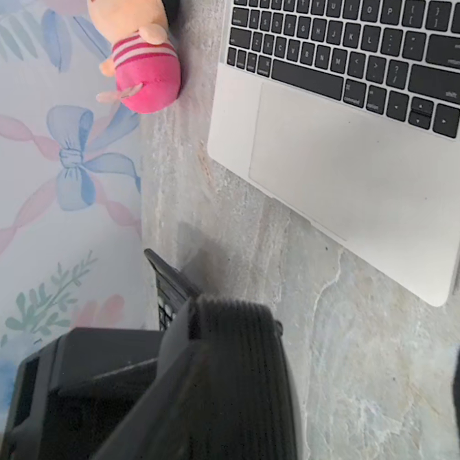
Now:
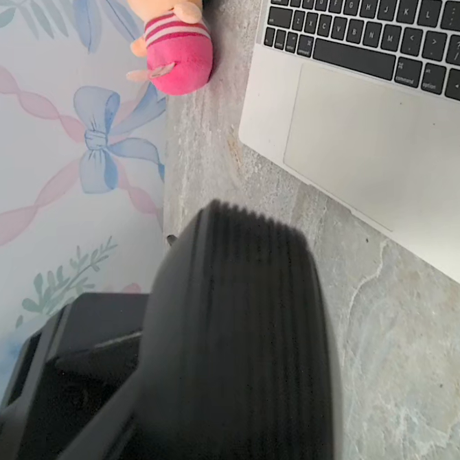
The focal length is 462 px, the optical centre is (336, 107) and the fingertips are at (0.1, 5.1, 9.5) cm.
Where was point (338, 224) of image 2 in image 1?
[300, 234]
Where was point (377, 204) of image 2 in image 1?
[334, 217]
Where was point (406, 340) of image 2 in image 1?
[363, 339]
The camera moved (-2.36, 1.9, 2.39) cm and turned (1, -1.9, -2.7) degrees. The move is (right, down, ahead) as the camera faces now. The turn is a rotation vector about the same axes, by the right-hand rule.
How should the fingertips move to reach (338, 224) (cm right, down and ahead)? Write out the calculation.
In image 1: (300, 234)
Lens distortion: small
Without the rotation = (300, 234) rotated by (-1, 1.9, 2.7) degrees = (309, 241)
Parallax in x = 309 - 338 = -29 px
Pixels from centre = 309 - 336 = -27 px
Depth = (focal length * move right - pixels from centre * move ahead) / parallax = (462 * (-2.36) - (-27) * 2.39) / (-29) = (-1090.32 - (-64.53)) / (-29) = -1025.79 / (-29) = 35.4 cm
Right of the camera ≈ 0.1 cm
Down from the camera ≈ 8.4 cm
Offset = (right, down, depth) - fingertips = (0.1, 8.4, 35.4) - (0.1, 5.1, 9.5) = (0.0, 3.3, 25.9) cm
Between the fingers? no
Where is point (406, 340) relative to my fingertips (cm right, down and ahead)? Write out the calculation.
In image 1: (363, 339)
Lens distortion: small
Without the rotation = (363, 339) rotated by (-1, 1.9, 2.7) degrees = (367, 351)
Parallax in x = 367 - 406 = -39 px
Pixels from centre = 367 - 336 = 31 px
Depth = (focal length * move right - pixels from centre * move ahead) / parallax = (462 * (-2.36) - 31 * 2.39) / (-39) = (-1090.32 - 74.09) / (-39) = -1164.41 / (-39) = 29.9 cm
Right of the camera ≈ 4.5 cm
Down from the camera ≈ 14.1 cm
Offset = (right, down, depth) - fingertips = (4.5, 14.1, 29.9) - (0.1, 5.1, 9.5) = (4.4, 9.0, 20.4) cm
Between the fingers? no
